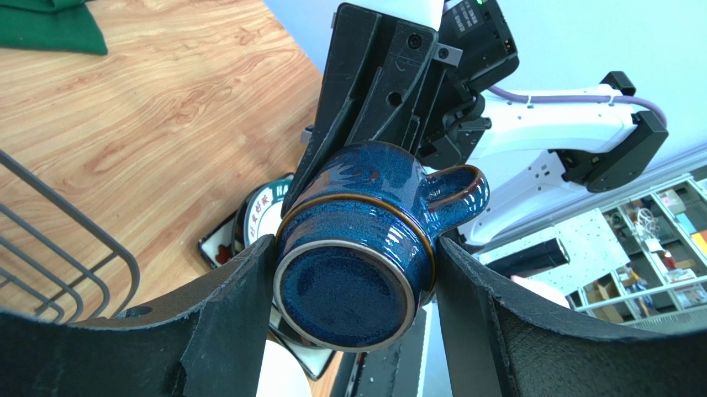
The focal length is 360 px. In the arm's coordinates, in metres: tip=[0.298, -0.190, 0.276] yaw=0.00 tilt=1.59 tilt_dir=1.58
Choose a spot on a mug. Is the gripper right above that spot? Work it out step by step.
Mug: pixel (357, 232)
Spot straight below the gripper: (356, 247)
Gap right in the picture ~ -0.023 m
Gap up in the picture ~ -0.016 m (measured parallel to the ground, though from here the point appears above the landing spot)
Picture right, in the arm's axes = (cos(yaw), sin(yaw)) = (cos(0.00), sin(0.00)) = (1.000, 0.000)
Picture up, in the arm's axes = (-sin(yaw), cos(yaw)) = (0.000, 1.000)
Move = gap right * picture right + gap up * picture up = -0.023 * (1.000, 0.000) + (-0.016) * (0.000, 1.000) = (-0.023, -0.016) m
New position = tip + move = (0.298, -0.190) + (-0.023, -0.016) = (0.275, -0.206) m
Distance to move = sqrt((-0.023)**2 + (-0.016)**2) = 0.028 m
Lined up (within 0.02 m)? 0.028 >= 0.02, so no
